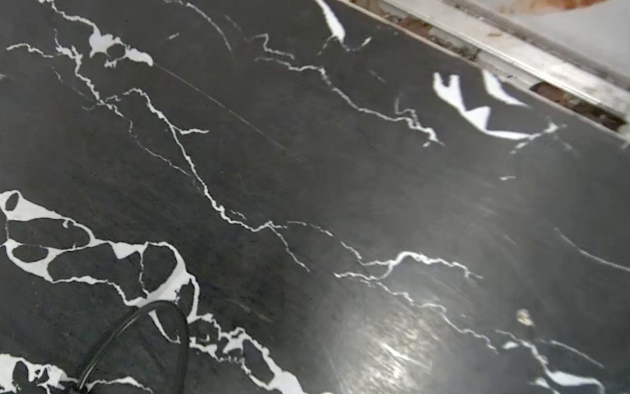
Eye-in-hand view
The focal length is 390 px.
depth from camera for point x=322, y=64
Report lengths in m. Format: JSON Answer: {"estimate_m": 0.14}
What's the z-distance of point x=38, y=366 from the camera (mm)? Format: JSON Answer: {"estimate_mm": 123}
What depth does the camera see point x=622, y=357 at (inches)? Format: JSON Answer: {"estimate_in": 6}
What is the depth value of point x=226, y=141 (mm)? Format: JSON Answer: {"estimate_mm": 137}
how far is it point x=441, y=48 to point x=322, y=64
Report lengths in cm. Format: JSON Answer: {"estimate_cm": 4}
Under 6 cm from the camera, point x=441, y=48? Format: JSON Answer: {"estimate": false}
